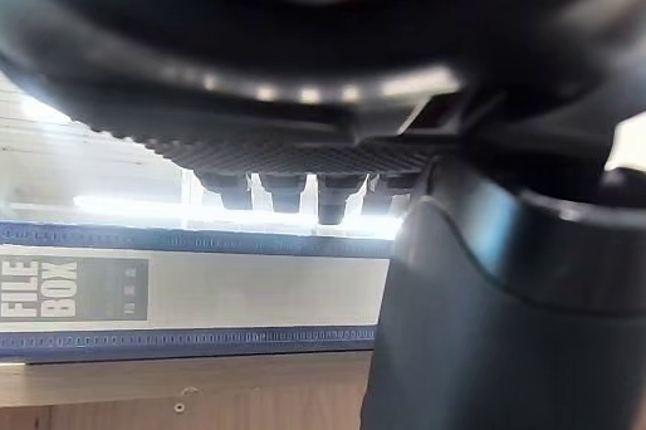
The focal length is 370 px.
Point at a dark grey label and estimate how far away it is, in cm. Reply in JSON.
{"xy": [19, 288], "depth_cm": 12.1}
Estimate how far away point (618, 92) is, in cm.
4.4
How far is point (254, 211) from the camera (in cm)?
13.7
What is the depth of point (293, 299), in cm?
14.1
